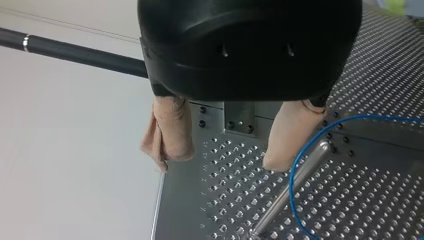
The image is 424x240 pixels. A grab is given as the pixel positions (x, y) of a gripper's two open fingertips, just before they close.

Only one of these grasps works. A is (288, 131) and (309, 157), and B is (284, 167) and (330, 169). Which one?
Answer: B

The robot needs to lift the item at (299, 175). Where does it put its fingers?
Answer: [[288, 170], [328, 170]]

